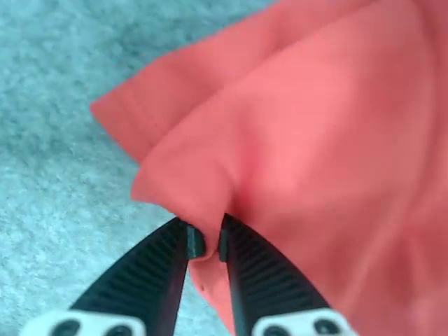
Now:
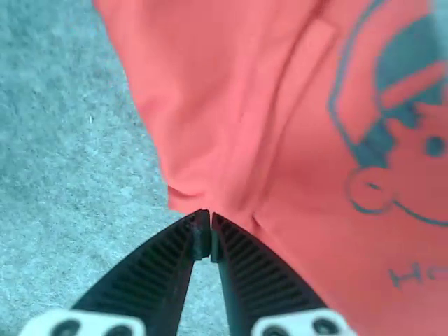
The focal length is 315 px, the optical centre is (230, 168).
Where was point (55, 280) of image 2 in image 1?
hidden
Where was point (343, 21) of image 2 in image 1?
out of view
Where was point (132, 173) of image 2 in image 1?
hidden
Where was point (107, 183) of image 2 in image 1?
hidden
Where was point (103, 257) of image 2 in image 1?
hidden
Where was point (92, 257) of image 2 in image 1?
hidden
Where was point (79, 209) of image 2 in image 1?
hidden
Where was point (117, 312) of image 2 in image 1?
on the gripper
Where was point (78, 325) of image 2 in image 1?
on the gripper
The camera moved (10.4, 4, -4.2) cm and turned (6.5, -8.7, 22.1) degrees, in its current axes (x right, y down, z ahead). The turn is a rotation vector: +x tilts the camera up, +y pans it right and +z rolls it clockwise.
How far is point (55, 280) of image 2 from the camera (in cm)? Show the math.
Match in image 1: hidden, so can't triangulate
Depth ≈ 21.0 cm
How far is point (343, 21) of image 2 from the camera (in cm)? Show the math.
Match in image 1: out of view, so can't triangulate
Depth ≈ 12.9 cm
